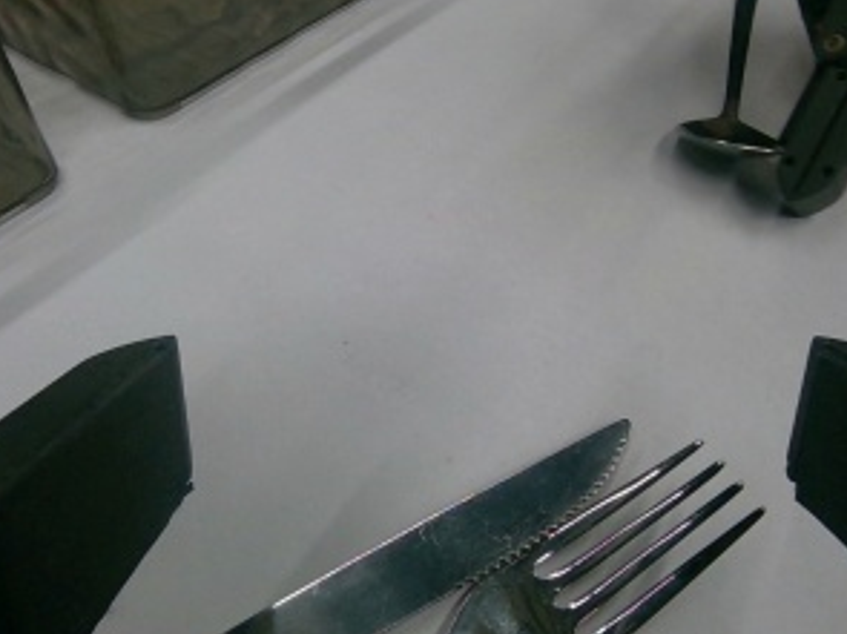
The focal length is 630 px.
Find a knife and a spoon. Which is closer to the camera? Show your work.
Knife: at (486, 529), depth ≈ 12.8 cm
Spoon: at (719, 133), depth ≈ 20.8 cm
Comparison: 12.8 < 20.8
Closer: knife
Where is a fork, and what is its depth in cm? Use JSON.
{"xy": [521, 621], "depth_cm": 11.8}
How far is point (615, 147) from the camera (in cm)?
21.7
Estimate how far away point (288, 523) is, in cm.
12.8
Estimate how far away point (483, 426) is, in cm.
14.6
